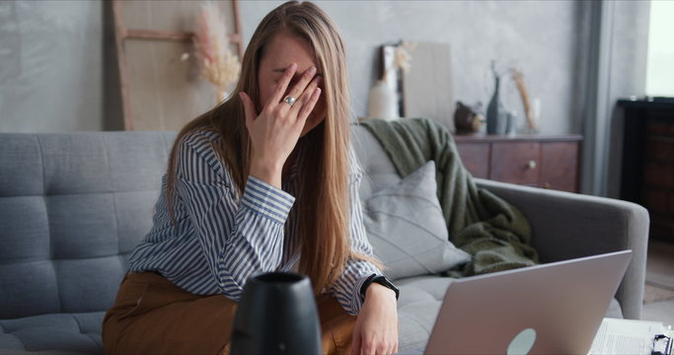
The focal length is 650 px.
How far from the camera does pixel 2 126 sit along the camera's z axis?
8.71 ft

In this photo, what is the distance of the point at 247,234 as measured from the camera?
111cm

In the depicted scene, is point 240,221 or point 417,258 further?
point 417,258

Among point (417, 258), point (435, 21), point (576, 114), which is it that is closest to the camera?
point (417, 258)

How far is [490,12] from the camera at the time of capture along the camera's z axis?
13.3 feet

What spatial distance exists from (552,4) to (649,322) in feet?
11.3

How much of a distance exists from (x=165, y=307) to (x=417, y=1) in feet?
9.51

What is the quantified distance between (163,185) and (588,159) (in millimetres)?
3764

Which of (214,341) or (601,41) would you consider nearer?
(214,341)

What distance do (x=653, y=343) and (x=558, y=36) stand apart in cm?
358

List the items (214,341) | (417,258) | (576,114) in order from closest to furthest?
(214,341) → (417,258) → (576,114)

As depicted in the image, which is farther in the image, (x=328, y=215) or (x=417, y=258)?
(x=417, y=258)

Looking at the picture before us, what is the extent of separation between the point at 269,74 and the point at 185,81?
1.82 meters

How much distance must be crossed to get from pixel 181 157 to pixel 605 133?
153 inches

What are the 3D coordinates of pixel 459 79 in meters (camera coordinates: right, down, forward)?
(0.74, -0.59, 3.96)

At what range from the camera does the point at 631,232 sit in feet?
6.63

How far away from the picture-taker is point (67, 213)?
1.79m

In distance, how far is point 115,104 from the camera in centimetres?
289

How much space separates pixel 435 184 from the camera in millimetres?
2342

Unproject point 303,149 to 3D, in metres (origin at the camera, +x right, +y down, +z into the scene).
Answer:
(-0.07, -0.06, 1.42)

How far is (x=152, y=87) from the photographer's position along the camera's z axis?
2867 millimetres

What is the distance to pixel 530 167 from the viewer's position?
3596mm

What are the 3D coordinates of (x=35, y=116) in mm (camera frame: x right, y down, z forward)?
(-1258, -253, 2727)
